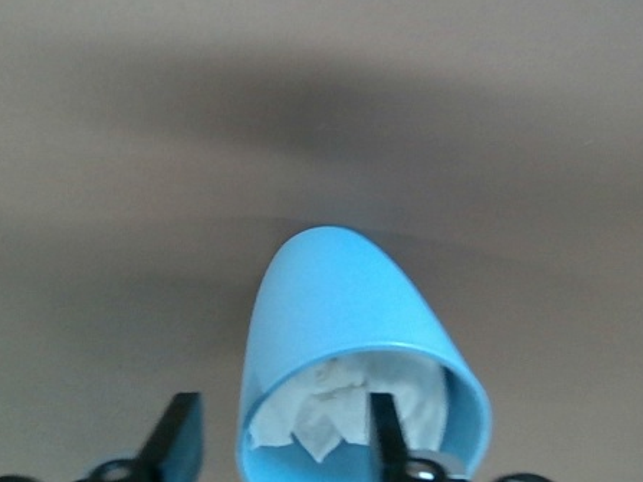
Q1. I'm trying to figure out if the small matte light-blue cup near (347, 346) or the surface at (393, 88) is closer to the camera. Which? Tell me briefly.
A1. That would be the small matte light-blue cup near (347, 346).

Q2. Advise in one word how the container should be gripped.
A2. Gently

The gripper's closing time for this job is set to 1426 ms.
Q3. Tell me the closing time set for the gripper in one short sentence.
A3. The closing time is set to 1426 ms.

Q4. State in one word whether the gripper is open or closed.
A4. Open

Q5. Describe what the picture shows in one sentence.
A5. A light-blue cup with a crumpled white cloth or tissue inside lies tipped over on a plain greyish surface, with black gripper fingers at the bottom of the view.

